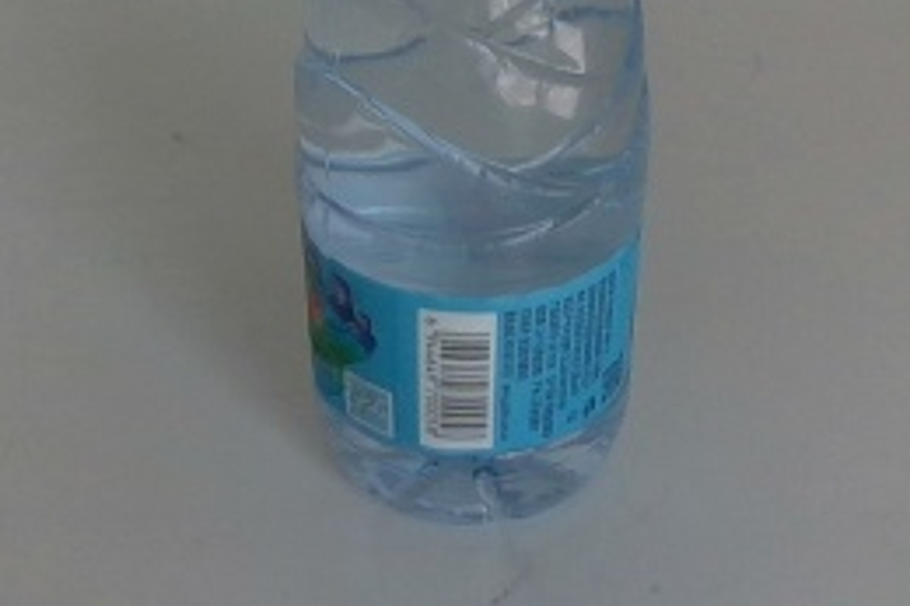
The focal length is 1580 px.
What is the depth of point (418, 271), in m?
0.28
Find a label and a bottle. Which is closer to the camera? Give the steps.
Label: pixel (456, 376), depth ≈ 28.8 cm
Bottle: pixel (470, 68), depth ≈ 25.9 cm
Depths: 25.9 < 28.8
Answer: bottle
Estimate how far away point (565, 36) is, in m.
0.26
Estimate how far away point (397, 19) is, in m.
0.26
